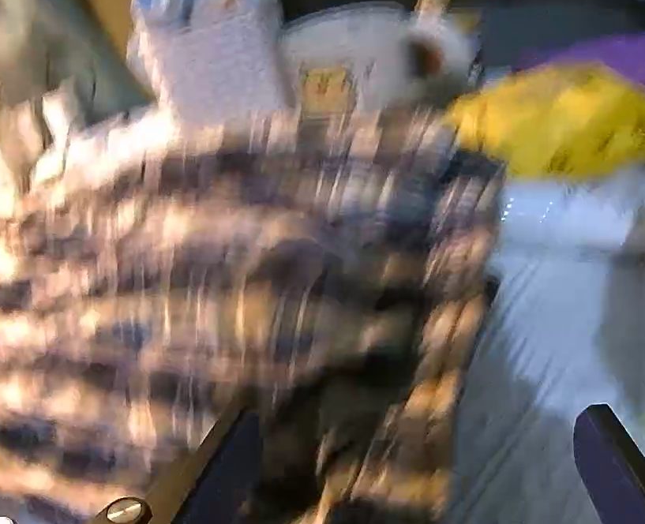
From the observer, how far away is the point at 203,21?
0.304m

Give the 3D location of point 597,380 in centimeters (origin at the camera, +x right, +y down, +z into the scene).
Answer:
(9.4, 4.1, 14.6)

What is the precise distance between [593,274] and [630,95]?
0.097 meters

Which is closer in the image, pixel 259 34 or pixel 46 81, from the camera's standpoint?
pixel 259 34

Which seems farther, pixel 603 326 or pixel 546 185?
pixel 546 185

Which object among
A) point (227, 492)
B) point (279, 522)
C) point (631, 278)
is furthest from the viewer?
point (631, 278)

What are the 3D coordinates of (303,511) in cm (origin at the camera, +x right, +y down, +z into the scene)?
(-0.7, 6.4, 11.5)

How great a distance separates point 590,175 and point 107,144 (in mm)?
406

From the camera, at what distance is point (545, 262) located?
19.8cm

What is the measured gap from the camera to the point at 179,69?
0.327 metres

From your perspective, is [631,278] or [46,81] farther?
[46,81]

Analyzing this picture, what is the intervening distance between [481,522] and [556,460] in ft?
0.102

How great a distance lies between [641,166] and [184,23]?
303 millimetres

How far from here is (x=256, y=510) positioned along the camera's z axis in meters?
0.119

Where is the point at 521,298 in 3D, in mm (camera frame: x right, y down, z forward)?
(80, 15, 185)

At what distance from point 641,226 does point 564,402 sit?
9.2 cm

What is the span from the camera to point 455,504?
0.423 feet

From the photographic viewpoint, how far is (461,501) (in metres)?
0.129

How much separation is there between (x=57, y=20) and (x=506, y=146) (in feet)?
1.373

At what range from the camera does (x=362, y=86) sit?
1.071 feet

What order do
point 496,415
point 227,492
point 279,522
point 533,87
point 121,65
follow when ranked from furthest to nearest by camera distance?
point 121,65 > point 533,87 > point 496,415 > point 279,522 > point 227,492

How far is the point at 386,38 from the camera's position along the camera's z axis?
0.313 m

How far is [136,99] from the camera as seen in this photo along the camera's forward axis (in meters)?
0.455
